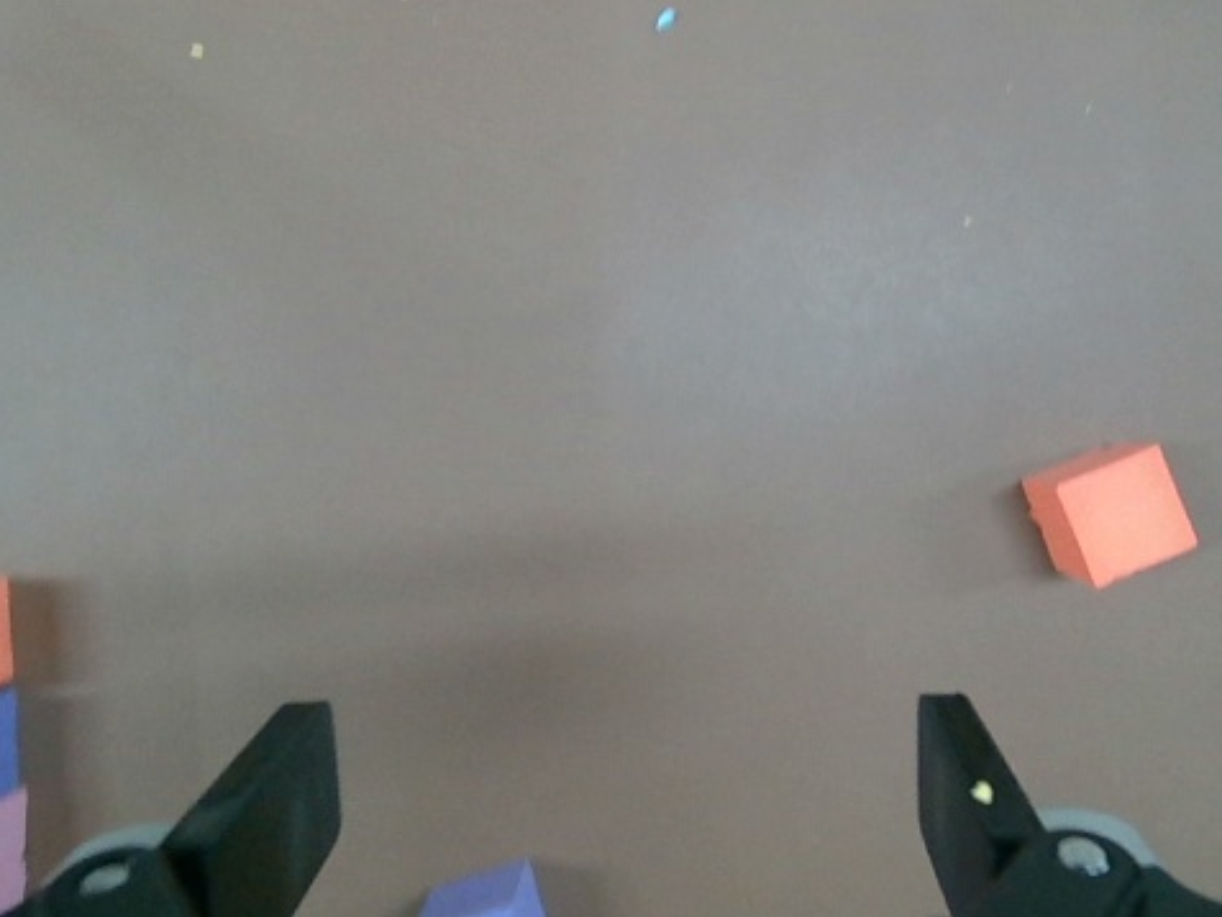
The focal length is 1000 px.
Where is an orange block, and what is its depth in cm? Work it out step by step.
Pixel: (1113, 518)
Edges: (1046, 539), (1175, 488)
Size in the image = sqrt((1175 - 1046)^2 + (539 - 488)^2) = 139 px
Actual size: about 7.5 cm
Distance = focal length * actual size / size in the image = 1000 * 7.5 / 139 = 54.0 cm
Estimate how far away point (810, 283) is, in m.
0.601
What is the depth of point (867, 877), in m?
0.585
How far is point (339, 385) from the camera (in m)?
0.599
